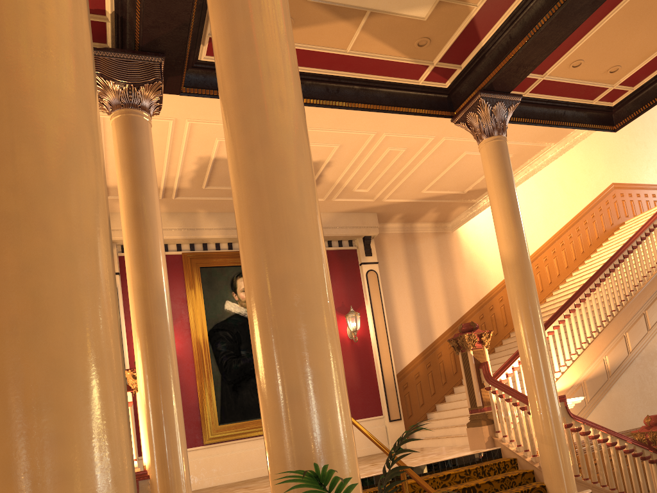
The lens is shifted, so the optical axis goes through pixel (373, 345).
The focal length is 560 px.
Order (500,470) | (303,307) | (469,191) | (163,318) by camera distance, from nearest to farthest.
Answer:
(303,307) < (163,318) < (500,470) < (469,191)

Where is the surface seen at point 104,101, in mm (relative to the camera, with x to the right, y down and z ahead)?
(-2554, -2295, 5246)

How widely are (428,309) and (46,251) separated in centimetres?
1133

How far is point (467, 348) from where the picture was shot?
25.4 feet

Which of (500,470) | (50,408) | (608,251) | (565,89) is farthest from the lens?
(608,251)

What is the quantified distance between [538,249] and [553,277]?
0.79 m

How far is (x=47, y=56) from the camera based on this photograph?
44.6 inches

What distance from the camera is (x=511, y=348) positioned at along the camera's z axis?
38.6 feet

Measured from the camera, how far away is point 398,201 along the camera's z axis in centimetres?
1092

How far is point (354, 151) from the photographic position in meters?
8.69

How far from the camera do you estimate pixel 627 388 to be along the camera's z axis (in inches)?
354

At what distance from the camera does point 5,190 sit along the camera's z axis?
103 centimetres

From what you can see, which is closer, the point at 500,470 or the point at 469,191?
the point at 500,470

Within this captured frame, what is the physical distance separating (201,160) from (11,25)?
7574 mm

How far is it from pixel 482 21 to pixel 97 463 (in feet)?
21.2

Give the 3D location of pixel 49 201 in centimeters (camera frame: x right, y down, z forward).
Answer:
(-63, -28, 108)

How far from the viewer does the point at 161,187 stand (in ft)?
28.7

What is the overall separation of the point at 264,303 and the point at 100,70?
4.26 meters

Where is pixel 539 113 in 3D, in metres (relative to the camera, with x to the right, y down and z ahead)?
(2.34, -3.32, 7.96)

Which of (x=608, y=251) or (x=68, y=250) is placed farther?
(x=608, y=251)

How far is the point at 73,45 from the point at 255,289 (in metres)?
1.06

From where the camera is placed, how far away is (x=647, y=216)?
1402cm

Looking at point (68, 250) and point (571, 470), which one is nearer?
point (68, 250)
